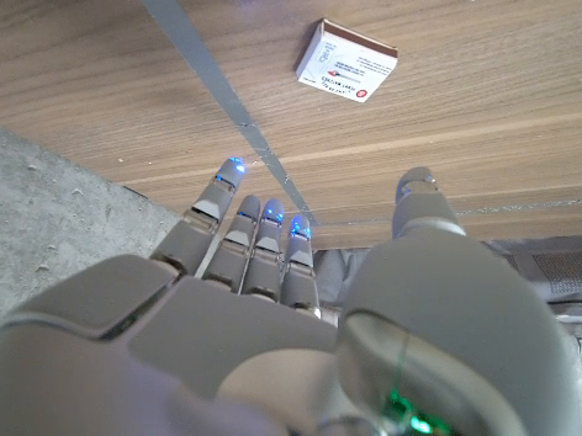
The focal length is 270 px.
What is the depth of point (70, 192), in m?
0.31
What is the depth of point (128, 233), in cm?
39.0
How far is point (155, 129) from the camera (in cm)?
25.5
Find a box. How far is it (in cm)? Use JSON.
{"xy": [348, 62], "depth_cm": 17.5}
